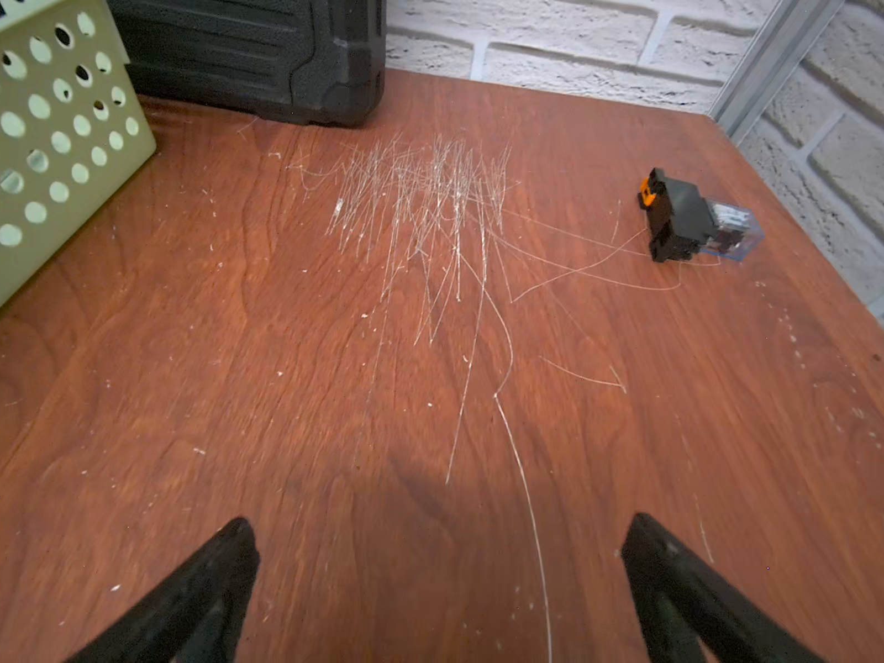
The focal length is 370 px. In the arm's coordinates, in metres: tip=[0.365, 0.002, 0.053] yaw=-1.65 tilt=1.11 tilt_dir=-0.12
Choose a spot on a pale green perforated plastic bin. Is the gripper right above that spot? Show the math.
Pale green perforated plastic bin: pixel (42, 136)
Where the gripper would land: (427, 560)
Error right in the picture ≈ -0.183 m
Error up in the picture ≈ 0.151 m
Picture right, in the arm's axes = (cos(yaw), sin(yaw)) = (cos(-1.65), sin(-1.65)) = (-0.079, -0.997)
Picture up, in the arm's axes = (-sin(yaw), cos(yaw)) = (0.997, -0.079)
Move = error right · picture right + error up · picture up = -0.183 · (-0.079, -0.997) + 0.151 · (0.997, -0.079) = (0.165, 0.171) m
Goal = tip + move = (0.365, 0.002) + (0.165, 0.171) = (0.530, 0.173) m
Length of the move = √(0.165² + 0.171²) = 0.238 m
Lined up (within 0.02 m)? 0.238 ≥ 0.02, so no
